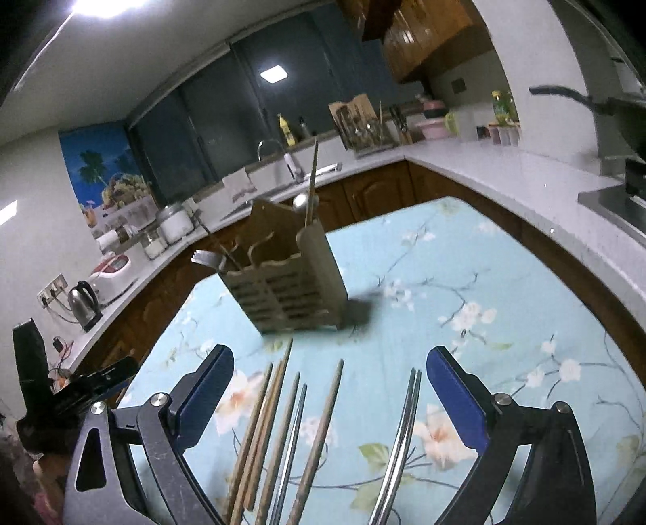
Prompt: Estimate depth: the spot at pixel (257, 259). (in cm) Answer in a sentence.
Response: The camera sees the spot at pixel (257, 259) at a depth of 30.1cm.

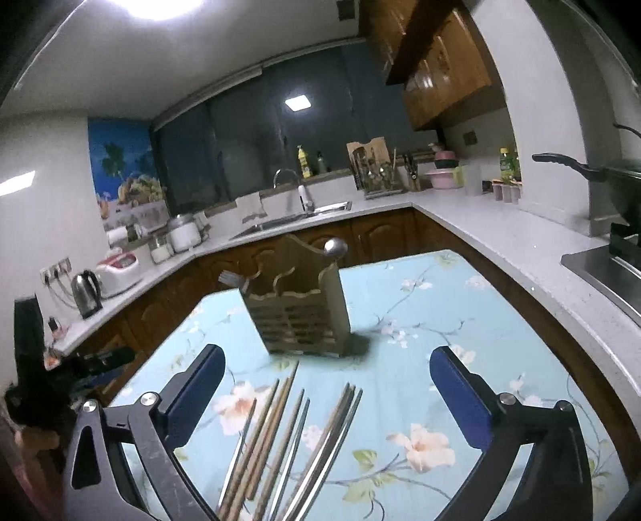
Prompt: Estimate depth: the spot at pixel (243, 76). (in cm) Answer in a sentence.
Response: The camera sees the spot at pixel (243, 76) at a depth of 158.5cm.

